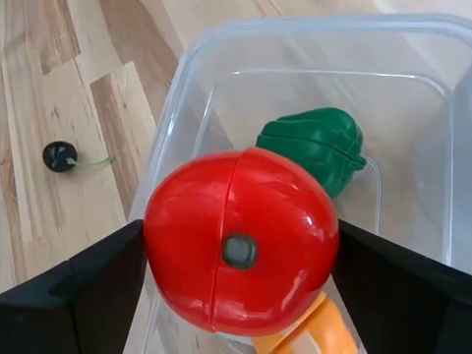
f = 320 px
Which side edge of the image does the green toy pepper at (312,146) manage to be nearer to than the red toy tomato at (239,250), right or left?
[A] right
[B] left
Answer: [A]
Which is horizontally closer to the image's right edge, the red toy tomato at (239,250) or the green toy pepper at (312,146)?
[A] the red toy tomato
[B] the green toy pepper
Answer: [B]
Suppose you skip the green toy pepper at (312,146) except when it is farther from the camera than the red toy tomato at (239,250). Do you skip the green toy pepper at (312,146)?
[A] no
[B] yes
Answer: [A]
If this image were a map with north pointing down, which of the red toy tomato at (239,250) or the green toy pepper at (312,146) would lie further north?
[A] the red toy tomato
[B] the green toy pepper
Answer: [A]
